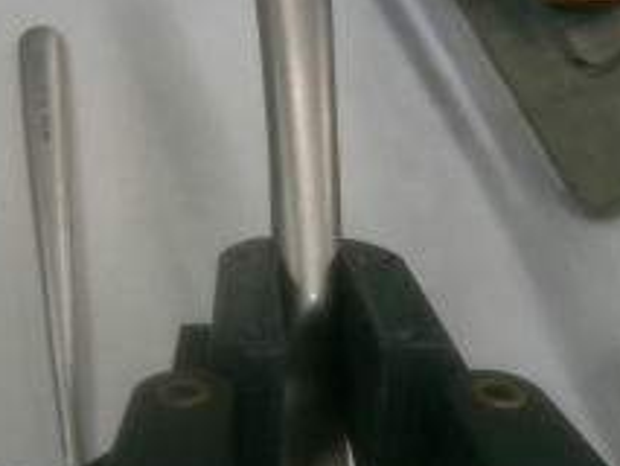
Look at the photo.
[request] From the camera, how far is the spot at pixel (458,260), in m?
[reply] 0.186
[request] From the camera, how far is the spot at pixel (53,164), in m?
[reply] 0.173
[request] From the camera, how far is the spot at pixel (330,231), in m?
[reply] 0.091
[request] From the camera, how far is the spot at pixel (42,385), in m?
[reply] 0.157
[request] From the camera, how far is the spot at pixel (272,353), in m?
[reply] 0.073
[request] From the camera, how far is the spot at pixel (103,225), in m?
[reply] 0.171
